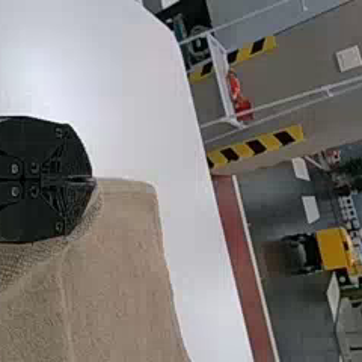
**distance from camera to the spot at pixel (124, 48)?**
Approx. 41.9 centimeters.

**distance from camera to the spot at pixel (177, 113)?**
Approx. 49.4 centimeters.

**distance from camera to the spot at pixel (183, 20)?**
Approx. 245.7 centimeters.

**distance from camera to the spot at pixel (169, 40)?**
Approx. 53.8 centimeters.

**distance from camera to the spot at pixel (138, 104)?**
Approx. 41.2 centimeters.

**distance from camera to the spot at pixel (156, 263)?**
Approx. 34.6 centimeters.

